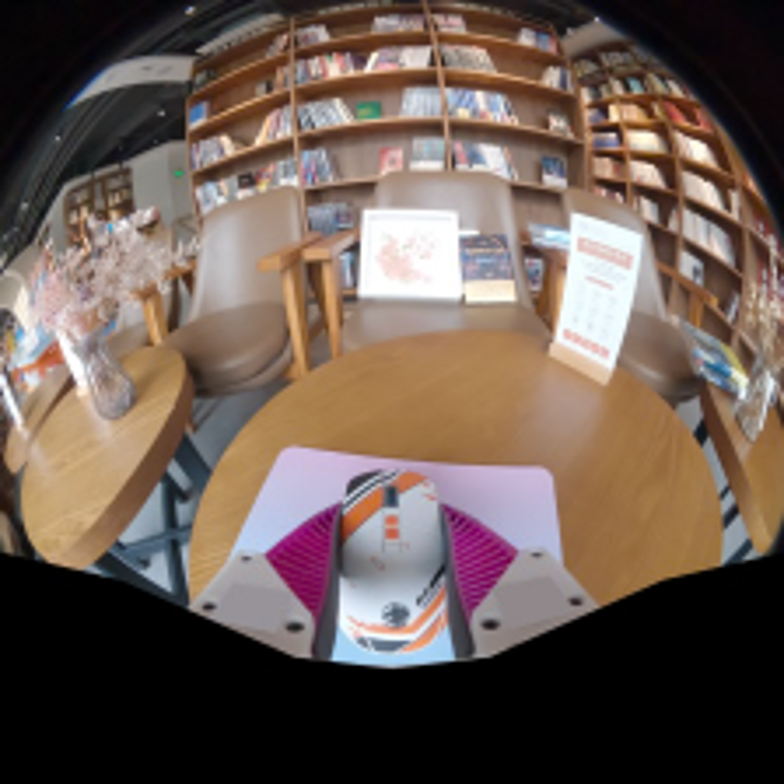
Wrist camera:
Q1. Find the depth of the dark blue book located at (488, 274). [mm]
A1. 793 mm

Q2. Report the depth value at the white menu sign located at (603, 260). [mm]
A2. 287 mm

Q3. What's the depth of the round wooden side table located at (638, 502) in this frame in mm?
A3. 207 mm

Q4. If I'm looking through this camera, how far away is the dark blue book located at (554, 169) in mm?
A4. 1271 mm

